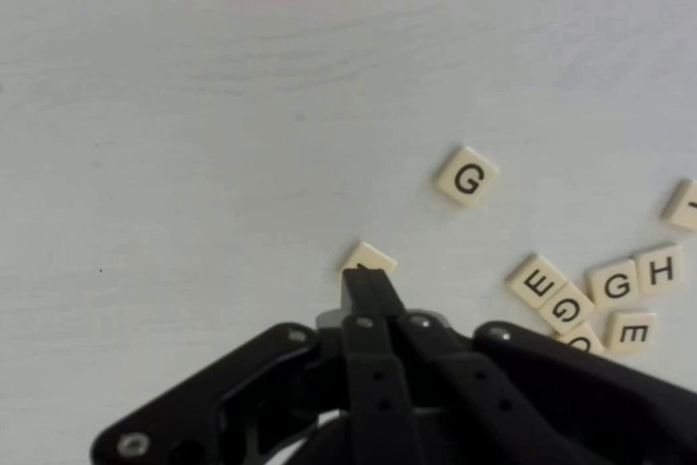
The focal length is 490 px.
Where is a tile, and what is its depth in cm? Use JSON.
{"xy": [466, 176], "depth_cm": 18.9}
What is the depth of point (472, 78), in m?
0.180
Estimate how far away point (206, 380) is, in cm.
10.3
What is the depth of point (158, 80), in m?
0.177
